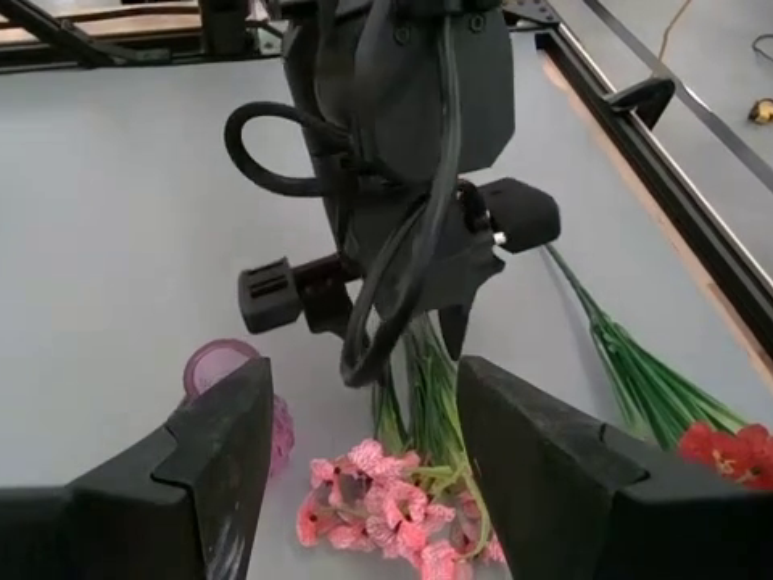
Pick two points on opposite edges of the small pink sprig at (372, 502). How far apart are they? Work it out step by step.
Actual size: about 9.7 cm
Edges: (313, 485), (479, 533)
Apparent size = sqrt((479 - 313)^2 + (533 - 485)^2) = 173 px
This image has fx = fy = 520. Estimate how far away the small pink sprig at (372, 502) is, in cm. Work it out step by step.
Distance = focal length * actual size / apparent size = 520 * 9.7 / 173 = 29.2 cm
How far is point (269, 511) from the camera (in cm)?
31.0
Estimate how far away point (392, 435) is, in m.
0.334
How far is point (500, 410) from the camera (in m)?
0.084
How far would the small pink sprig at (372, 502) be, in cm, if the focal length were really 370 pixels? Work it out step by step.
Distance = focal length * actual size / apparent size = 370 * 9.7 / 173 = 20.7 cm
